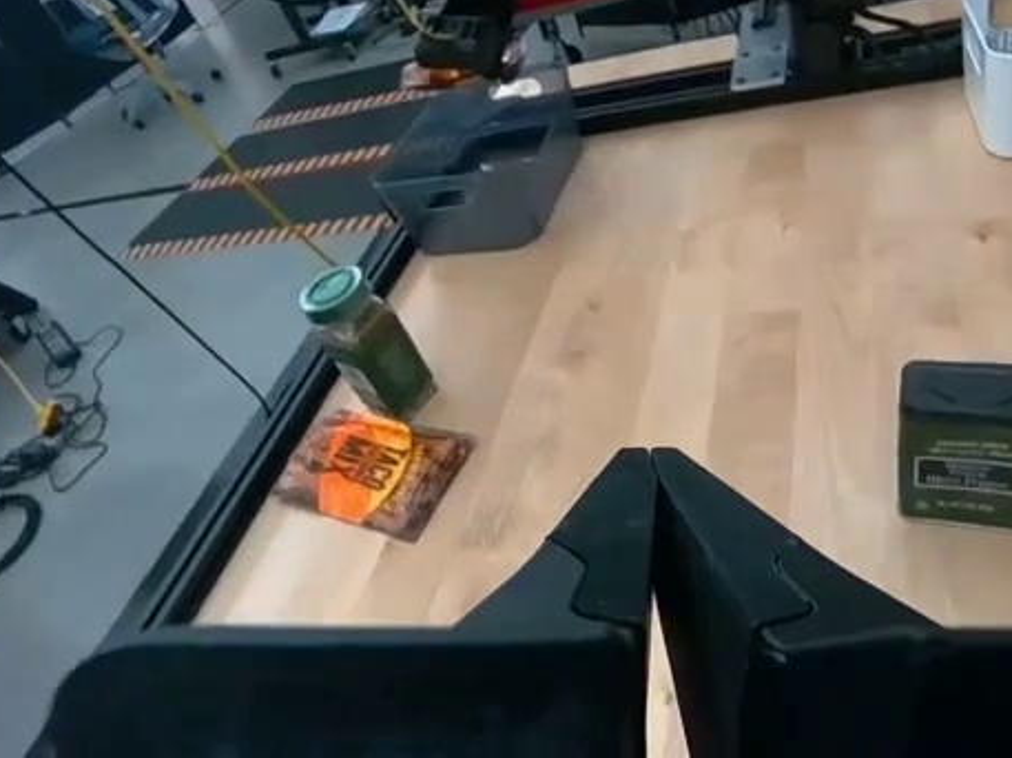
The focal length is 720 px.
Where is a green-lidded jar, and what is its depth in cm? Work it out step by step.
Pixel: (362, 333)
Edges: (323, 272), (414, 414)
Span in pixels = sqrt((414 - 323)**2 + (414 - 272)**2) = 169 px
Real span ~ 11.5 cm
Depth = focal length * real span / span in pixels = 720 * 11.5 / 169 = 49.0 cm
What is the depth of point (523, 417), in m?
0.479
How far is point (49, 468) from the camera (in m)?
2.170
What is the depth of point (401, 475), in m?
0.463
